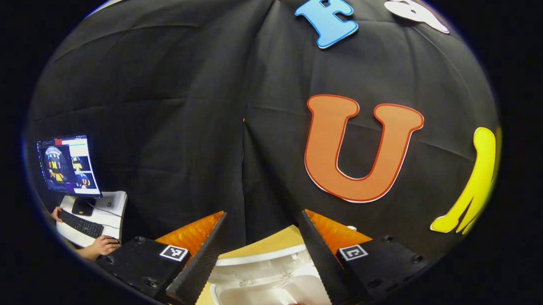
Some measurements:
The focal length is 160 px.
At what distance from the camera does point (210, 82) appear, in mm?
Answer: Point (210, 82) sits about 512 mm away.
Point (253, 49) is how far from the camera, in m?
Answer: 0.52 m, roughly.
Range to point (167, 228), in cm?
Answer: Close to 67 cm.
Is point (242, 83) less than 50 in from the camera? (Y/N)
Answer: Y
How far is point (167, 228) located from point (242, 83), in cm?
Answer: ~94 cm
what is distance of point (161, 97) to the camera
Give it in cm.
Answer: The camera is 46 cm from point (161, 97).
